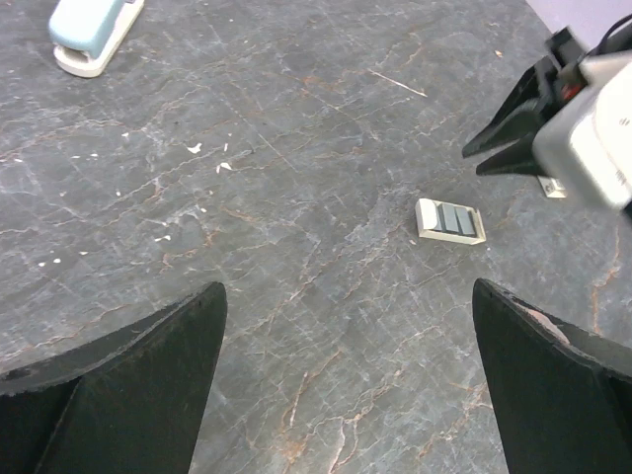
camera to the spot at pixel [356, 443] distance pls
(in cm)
About 26.0 centimetres.

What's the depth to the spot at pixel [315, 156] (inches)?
About 14.0 inches.

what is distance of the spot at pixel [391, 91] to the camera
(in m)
About 0.430 metres.

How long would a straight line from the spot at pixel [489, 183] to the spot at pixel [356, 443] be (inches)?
About 11.1 inches.

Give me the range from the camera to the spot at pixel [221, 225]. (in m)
About 0.300 metres.

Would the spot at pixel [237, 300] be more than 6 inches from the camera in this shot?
Yes.

